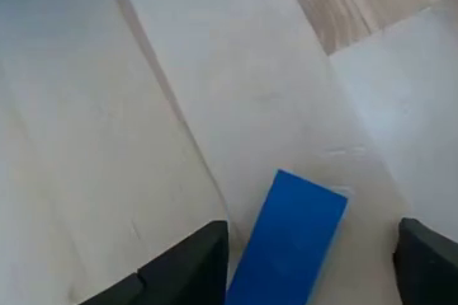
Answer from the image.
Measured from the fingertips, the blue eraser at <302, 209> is 0.01 metres away.
